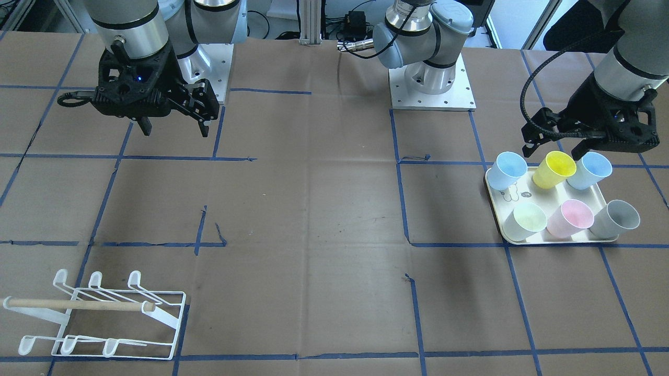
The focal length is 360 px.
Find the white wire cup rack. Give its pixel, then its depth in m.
(132, 321), 0.746 m
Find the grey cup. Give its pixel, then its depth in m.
(619, 216), 0.879 m
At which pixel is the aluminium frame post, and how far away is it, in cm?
(310, 10), 108.7 cm
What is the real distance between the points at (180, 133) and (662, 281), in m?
1.255
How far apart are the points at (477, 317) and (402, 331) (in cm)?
17.1
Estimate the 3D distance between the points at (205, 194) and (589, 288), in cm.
93.4
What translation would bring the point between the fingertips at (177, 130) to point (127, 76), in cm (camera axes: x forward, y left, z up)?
-16.9, -1.4, 3.7
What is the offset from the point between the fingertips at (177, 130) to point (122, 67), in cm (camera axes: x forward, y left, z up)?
-16.9, -0.8, 4.8
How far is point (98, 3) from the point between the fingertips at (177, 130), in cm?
24.2
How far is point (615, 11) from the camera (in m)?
0.453
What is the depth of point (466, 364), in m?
0.741
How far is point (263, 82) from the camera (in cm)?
109.9
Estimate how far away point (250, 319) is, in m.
0.766
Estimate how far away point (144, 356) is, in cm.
72.0
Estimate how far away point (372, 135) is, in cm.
102.9
